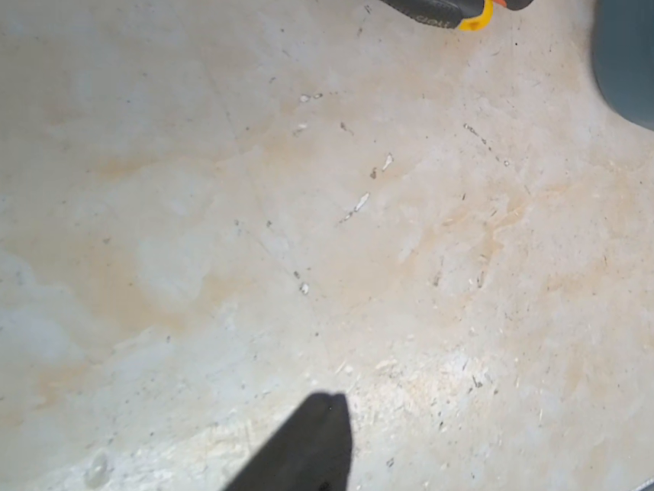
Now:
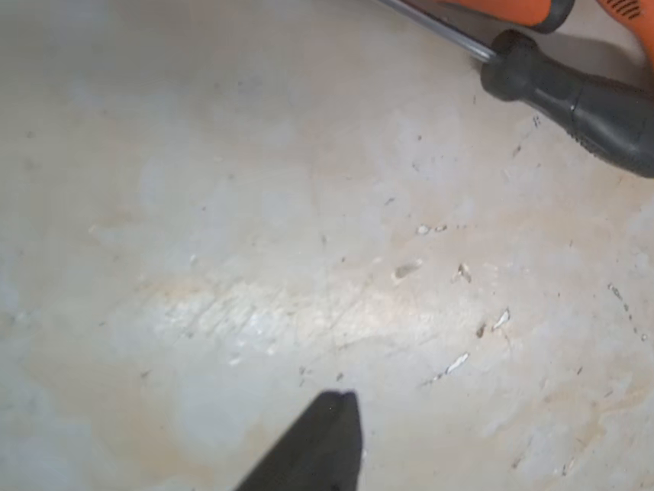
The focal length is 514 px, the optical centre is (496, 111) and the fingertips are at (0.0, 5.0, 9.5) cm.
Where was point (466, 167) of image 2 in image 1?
[324, 48]
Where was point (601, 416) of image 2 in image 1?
[494, 233]
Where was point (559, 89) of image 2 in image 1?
out of view
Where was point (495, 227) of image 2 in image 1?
[360, 90]
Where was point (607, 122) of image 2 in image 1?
out of view
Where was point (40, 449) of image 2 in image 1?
[30, 315]
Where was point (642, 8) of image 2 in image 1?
out of view
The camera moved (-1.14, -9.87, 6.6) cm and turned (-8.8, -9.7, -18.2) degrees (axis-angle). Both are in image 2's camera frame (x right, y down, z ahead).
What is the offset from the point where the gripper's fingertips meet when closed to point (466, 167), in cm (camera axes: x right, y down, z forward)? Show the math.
Same point in image 1: (324, 48)
Lens distortion: small
Corrected for the turn = (324, 48) rotated by (8.8, 9.7, 18.2) degrees = (451, -67)
Parallax in y = -67 - 167 = -234 px
Pixels from centre = -67 - 111 = -178 px
Depth = (focal length * move down - pixels from centre * move ahead) / parallax = (514 * (-9.87) - (-178) * 6.6) / (-234) = (-5073.18 - (-1174.8)) / (-234) = -3898.38 / (-234) = 16.7 cm
Right of the camera = (x - centre x) * depth / focal length = (466 - 496) * 16.7 / 514 = -1.0 cm
Down from the camera = (y - centre y) * depth / focal length = (167 - 111) * 16.7 / 514 = 1.8 cm
From the fingertips = (right, down, depth) - fingertips = (-1.0, 1.8, 16.7) - (0.0, 5.0, 9.5) = (-1.0, -3.2, 7.2) cm
Between the fingers? no
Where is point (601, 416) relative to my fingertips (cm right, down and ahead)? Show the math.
Same point in image 1: (494, 233)
Lens distortion: small
Corrected for the turn = (494, 233) rotated by (8.8, 9.7, 18.2) degrees = (554, 161)
Parallax in y = 161 - 416 = -255 px
Pixels from centre = 161 - 111 = 50 px
Depth = (focal length * move down - pixels from centre * move ahead) / parallax = (514 * (-9.87) - 50 * 6.6) / (-255) = (-5073.18 - 330) / (-255) = -5403.18 / (-255) = 21.2 cm
Right of the camera ~ 4.3 cm
Down from the camera ~ 11.7 cm
From the fingertips = (right, down, depth) - fingertips = (4.3, 11.7, 21.2) - (0.0, 5.0, 9.5) = (4.3, 6.7, 11.7) cm
Between the fingers? no
